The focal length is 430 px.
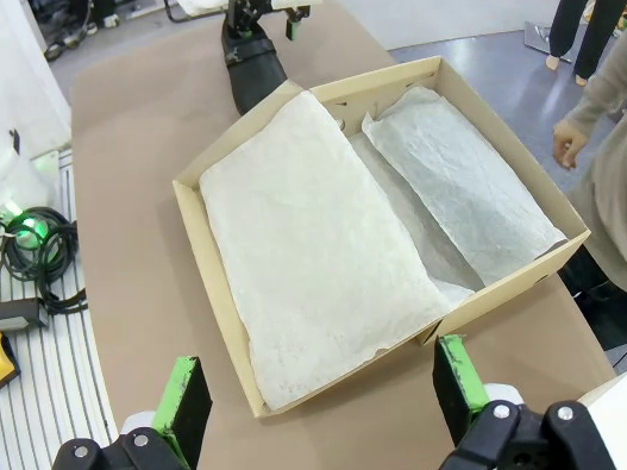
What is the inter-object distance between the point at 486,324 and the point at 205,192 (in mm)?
403

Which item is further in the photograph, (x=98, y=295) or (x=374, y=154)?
(x=374, y=154)

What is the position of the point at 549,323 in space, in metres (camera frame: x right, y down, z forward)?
(0.300, 0.112, 0.486)

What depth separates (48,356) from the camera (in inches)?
24.11

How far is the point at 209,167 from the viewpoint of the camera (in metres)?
0.577

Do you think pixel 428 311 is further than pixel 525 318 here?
No

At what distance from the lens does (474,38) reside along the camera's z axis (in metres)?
2.293

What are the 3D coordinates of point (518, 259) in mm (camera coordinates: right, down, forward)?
(235, 29, 459)

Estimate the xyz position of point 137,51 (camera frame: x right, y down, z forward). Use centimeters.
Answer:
(-37.0, -38.3, 79.7)

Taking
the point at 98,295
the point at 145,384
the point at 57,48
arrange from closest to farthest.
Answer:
the point at 145,384
the point at 98,295
the point at 57,48

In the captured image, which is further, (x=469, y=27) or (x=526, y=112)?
(x=469, y=27)

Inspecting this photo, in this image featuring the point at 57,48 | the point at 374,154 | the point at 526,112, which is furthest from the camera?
the point at 57,48

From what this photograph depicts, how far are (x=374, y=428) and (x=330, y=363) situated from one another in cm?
9.7

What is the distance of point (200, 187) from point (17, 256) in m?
0.401

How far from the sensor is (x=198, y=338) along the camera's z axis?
19.41 inches

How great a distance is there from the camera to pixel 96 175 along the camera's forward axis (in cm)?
62.8

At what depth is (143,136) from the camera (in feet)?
2.185

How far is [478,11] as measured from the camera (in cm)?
246.2

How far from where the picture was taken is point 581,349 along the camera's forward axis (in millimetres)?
465

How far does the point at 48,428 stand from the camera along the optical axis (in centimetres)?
54.7

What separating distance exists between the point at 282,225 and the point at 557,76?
2383 mm

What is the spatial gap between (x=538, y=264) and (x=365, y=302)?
0.182 m

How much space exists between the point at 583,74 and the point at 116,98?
2.489 meters
